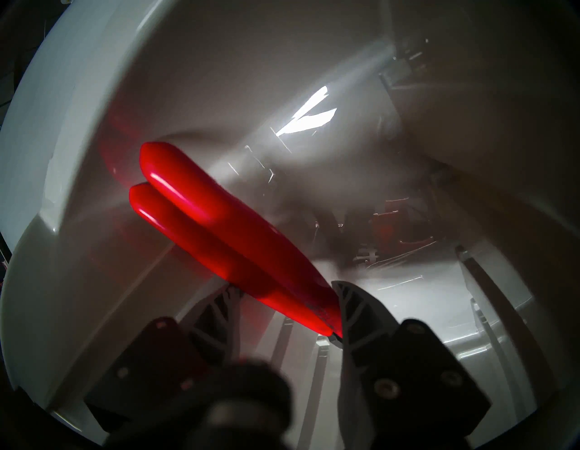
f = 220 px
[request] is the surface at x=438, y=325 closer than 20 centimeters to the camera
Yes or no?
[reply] Yes
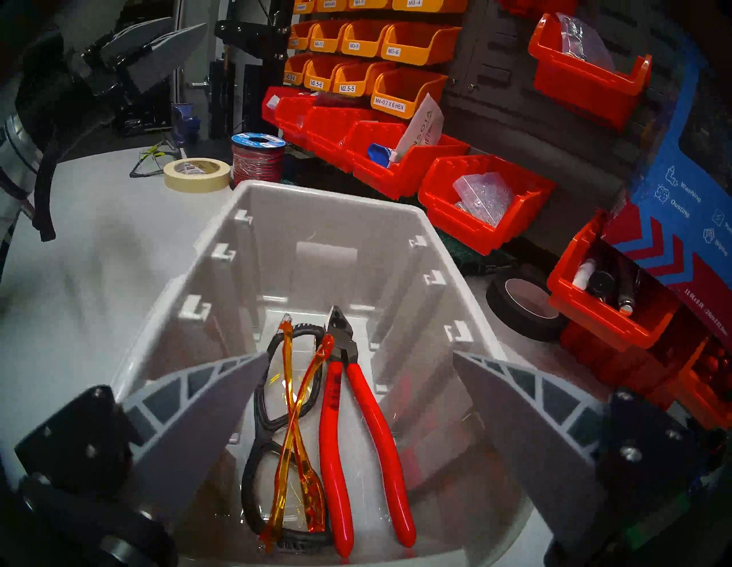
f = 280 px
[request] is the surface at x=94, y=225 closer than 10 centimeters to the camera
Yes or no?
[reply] No
